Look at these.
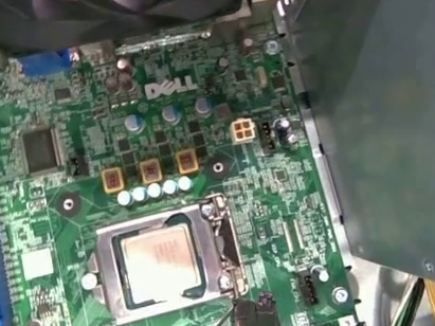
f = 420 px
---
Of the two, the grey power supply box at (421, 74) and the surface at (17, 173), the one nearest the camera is the grey power supply box at (421, 74).
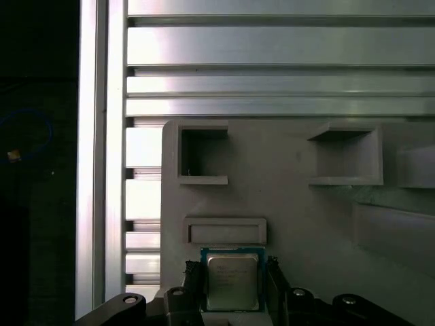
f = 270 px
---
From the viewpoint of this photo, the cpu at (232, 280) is 14.8 centimeters away.
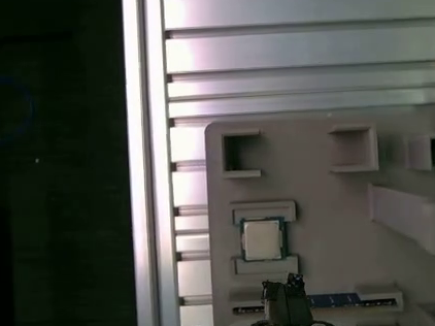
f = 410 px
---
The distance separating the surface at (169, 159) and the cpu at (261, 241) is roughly 11.0 centimeters.
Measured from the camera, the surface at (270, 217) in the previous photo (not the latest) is 19.8 centimeters away.
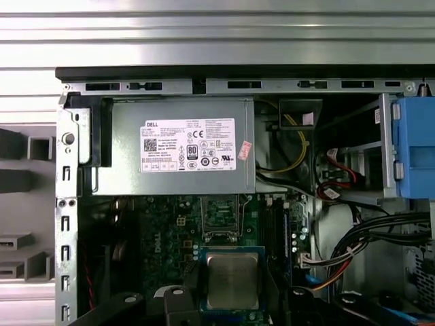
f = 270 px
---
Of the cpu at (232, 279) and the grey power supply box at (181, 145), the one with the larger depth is the grey power supply box.
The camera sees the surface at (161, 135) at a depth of 22.1 centimeters.
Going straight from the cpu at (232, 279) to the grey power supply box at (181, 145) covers 11.3 centimeters.
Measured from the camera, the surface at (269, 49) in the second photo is 21.1 centimeters away.
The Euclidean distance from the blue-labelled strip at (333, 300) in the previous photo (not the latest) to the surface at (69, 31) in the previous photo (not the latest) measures 118.2 centimeters.
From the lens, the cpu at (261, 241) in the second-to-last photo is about 34.7 centimeters away.
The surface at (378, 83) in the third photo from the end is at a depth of 21.1 centimeters.
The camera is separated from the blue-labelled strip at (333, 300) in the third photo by 34.3 centimeters.
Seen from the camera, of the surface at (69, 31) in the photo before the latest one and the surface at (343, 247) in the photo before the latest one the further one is the surface at (69, 31) in the photo before the latest one.
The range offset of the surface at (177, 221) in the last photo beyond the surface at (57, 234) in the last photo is 14.7 centimeters.
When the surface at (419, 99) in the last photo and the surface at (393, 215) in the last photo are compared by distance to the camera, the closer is the surface at (419, 99) in the last photo.
